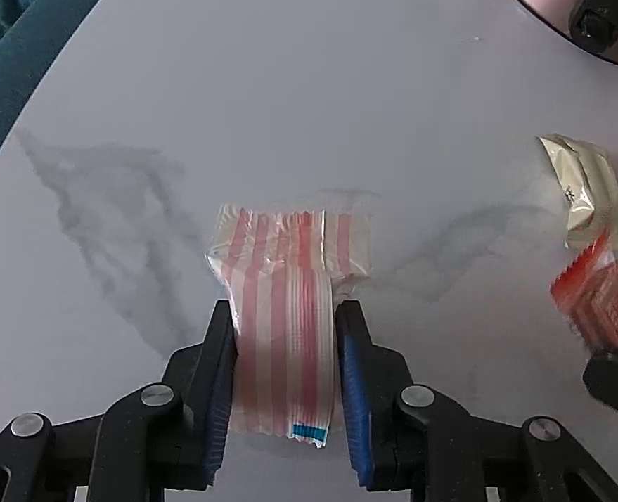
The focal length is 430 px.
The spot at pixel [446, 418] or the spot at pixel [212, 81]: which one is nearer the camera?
the spot at pixel [446, 418]
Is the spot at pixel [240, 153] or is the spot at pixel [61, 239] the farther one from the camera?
the spot at pixel [240, 153]
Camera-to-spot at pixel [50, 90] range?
15.8 centimeters
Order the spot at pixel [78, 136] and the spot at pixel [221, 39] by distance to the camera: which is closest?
the spot at pixel [78, 136]
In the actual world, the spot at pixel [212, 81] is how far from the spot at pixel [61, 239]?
8.9 centimeters
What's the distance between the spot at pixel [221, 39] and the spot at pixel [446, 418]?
17.9 centimeters
